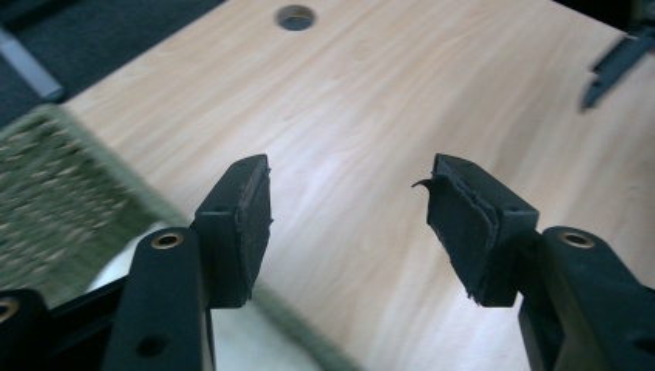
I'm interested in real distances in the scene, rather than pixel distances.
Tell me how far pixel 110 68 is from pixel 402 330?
1396 mm

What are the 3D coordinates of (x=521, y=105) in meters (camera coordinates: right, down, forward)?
(0.207, -0.085, 0.356)

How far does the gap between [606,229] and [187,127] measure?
0.396m

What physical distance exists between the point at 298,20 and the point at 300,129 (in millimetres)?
163

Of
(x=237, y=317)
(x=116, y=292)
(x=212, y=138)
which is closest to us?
(x=116, y=292)

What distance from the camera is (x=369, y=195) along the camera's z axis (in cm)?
30.1

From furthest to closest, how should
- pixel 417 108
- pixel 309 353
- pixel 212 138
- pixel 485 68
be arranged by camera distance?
pixel 485 68 > pixel 417 108 > pixel 212 138 > pixel 309 353

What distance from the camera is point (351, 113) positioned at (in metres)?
0.343

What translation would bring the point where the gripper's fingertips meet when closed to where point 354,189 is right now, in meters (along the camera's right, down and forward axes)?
(0.014, 0.001, 0.192)

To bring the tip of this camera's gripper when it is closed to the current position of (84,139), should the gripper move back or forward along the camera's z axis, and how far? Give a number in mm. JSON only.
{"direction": "forward", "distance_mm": 70}

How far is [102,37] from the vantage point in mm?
1290

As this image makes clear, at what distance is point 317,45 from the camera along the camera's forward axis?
0.386m

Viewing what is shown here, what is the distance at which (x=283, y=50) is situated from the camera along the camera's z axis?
1.251 feet

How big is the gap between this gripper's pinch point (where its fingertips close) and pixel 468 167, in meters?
0.035

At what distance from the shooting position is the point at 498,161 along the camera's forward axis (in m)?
0.322

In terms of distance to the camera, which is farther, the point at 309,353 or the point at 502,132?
the point at 502,132

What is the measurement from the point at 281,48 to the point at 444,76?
0.185 meters

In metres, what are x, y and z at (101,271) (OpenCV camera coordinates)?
(-0.176, 0.067, 0.259)

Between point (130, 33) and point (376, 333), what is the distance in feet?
4.950

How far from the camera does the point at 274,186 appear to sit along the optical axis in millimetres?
303

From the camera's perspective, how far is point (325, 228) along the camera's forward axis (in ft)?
0.939

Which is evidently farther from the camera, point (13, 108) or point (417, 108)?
point (13, 108)

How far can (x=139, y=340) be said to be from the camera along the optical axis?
0.050m

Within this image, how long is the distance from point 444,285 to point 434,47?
0.902ft

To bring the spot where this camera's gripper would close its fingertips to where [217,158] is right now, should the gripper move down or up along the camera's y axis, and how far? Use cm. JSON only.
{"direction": "up", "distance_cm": 2.8}

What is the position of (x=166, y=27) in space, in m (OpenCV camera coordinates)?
(-0.647, -0.635, 1.331)

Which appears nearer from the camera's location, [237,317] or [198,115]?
[237,317]
